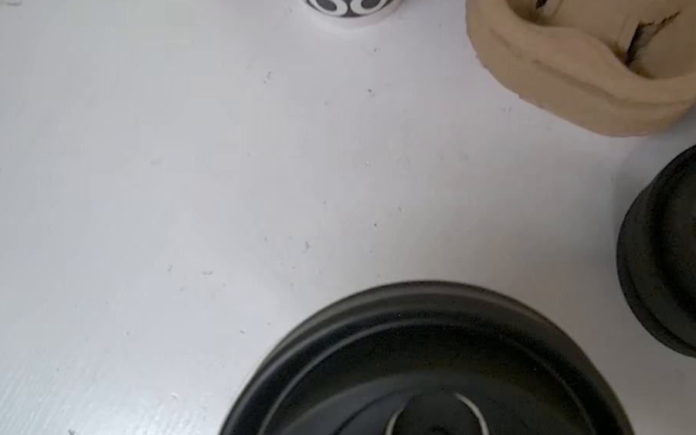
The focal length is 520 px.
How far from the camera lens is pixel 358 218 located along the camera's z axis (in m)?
0.261

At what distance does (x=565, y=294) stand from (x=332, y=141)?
13.6 centimetres

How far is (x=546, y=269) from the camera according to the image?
24.3cm

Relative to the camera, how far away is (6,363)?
263mm

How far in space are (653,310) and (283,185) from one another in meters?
0.183

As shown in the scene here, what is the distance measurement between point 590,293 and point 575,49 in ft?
0.357

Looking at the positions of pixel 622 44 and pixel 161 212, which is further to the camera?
pixel 161 212

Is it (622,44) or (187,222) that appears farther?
(187,222)

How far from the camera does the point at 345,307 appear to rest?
10.1 centimetres

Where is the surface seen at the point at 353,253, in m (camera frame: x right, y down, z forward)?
(0.004, 0.017, 0.257)

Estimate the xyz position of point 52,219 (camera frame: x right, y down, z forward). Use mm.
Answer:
(-141, 3, 277)

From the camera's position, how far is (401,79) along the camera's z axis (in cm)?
27.5

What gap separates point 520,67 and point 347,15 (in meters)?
0.099

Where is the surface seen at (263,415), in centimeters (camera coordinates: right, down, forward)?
(-1.5, 3.5, 9.7)

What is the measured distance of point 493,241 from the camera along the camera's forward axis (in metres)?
0.250

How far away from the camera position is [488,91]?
0.268 metres

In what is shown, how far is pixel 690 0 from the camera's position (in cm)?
20.7

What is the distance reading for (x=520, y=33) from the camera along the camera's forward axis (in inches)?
7.70

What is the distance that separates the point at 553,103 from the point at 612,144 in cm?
6.3

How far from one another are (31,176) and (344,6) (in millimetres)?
172
